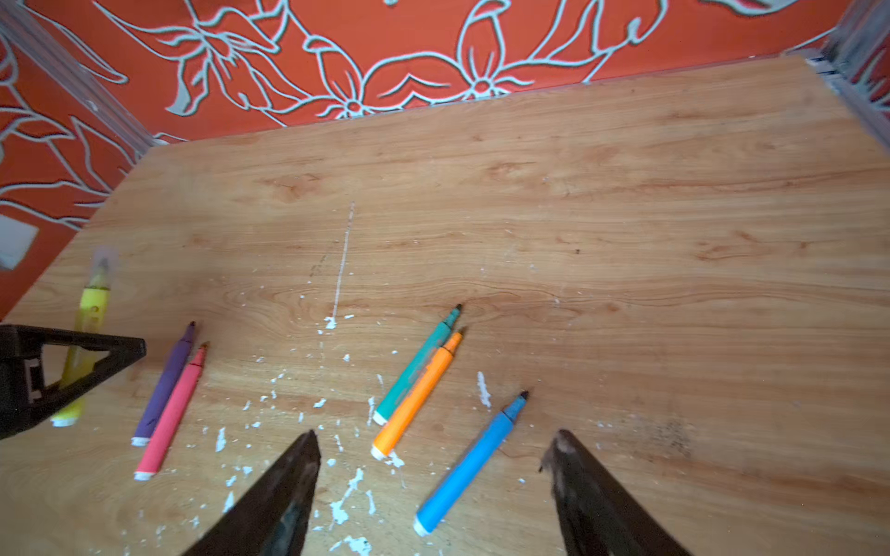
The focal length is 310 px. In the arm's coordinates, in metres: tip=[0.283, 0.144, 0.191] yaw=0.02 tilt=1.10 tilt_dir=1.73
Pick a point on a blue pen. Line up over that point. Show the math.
Blue pen: at (469, 464)
Going straight down, the gripper lands at: (490, 480)
Error right in the image ≈ -0.013 m
Error up in the image ≈ 0.009 m
Image right, in the arm's axes = (cos(yaw), sin(yaw)) = (cos(0.02), sin(0.02)) = (1.000, 0.020)
Image up, in the arm's axes = (-sin(yaw), cos(yaw)) = (-0.020, 1.000)
Move = error right × image right + error up × image up = -0.013 × (1.000, 0.020) + 0.009 × (-0.020, 1.000) = (-0.013, 0.009) m
New position = tip + move = (0.283, 0.144) + (-0.013, 0.009) = (0.270, 0.153) m
Distance to move = √((-0.013)² + 0.009²) = 0.016 m
Lined up to begin with (within 0.02 m)? 0.016 < 0.02, so yes
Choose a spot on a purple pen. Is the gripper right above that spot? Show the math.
Purple pen: at (166, 385)
Going straight down, the gripper lands at: (490, 480)
Error right in the image ≈ -0.332 m
Error up in the image ≈ 0.085 m
Image right, in the arm's axes = (cos(yaw), sin(yaw)) = (cos(0.02), sin(0.02)) = (1.000, 0.020)
Image up, in the arm's axes = (-sin(yaw), cos(yaw)) = (-0.020, 1.000)
Move = error right × image right + error up × image up = -0.332 × (1.000, 0.020) + 0.085 × (-0.020, 1.000) = (-0.334, 0.078) m
New position = tip + move = (0.283, 0.144) + (-0.334, 0.078) = (-0.051, 0.222) m
Distance to move = √((-0.334)² + 0.078²) = 0.343 m
Lined up (within 0.02 m)? 0.343 ≥ 0.02, so no
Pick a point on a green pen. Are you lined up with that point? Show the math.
Green pen: at (418, 366)
Going straight down, the gripper lands at: (490, 480)
Error right in the image ≈ -0.053 m
Error up in the image ≈ 0.081 m
Image right, in the arm's axes = (cos(yaw), sin(yaw)) = (cos(0.02), sin(0.02)) = (1.000, 0.020)
Image up, in the arm's axes = (-sin(yaw), cos(yaw)) = (-0.020, 1.000)
Move = error right × image right + error up × image up = -0.053 × (1.000, 0.020) + 0.081 × (-0.020, 1.000) = (-0.055, 0.080) m
New position = tip + move = (0.283, 0.144) + (-0.055, 0.080) = (0.228, 0.224) m
Distance to move = √((-0.055)² + 0.080²) = 0.097 m
Lined up (within 0.02 m)? 0.097 ≥ 0.02, so no
